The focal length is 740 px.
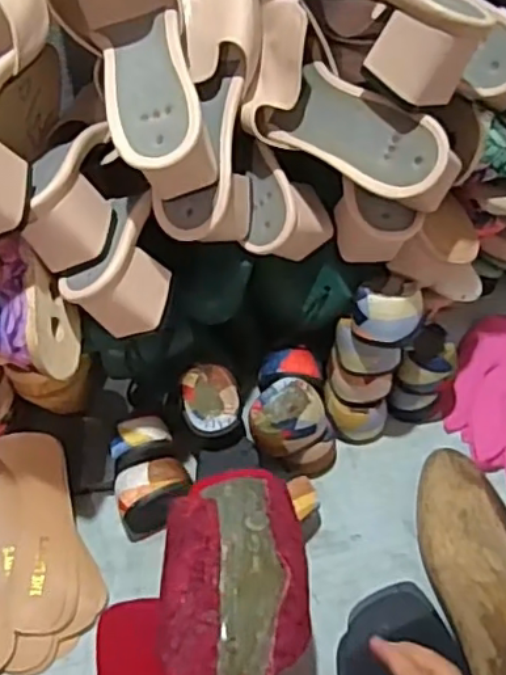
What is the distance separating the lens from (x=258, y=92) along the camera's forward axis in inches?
20.94

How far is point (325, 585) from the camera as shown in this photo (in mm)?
591

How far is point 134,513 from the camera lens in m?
0.590

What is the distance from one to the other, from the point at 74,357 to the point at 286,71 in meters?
0.247

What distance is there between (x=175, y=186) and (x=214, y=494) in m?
0.206

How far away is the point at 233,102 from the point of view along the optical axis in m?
0.507

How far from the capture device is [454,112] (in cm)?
55.4

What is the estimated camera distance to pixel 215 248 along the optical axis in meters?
0.557

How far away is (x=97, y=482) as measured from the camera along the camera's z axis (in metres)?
0.633

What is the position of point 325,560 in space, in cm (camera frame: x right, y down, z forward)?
(5.6, 17.5, 60.5)

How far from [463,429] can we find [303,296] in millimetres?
186

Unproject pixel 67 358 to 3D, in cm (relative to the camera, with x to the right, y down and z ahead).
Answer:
(-12.7, 1.4, 49.8)

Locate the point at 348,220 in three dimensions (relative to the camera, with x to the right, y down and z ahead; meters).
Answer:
(0.069, -0.087, 0.546)

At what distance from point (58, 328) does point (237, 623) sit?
0.218 metres

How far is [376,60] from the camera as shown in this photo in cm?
46.3

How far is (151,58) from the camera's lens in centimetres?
46.6

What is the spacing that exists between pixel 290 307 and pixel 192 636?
0.908 feet

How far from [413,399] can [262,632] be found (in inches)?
10.84
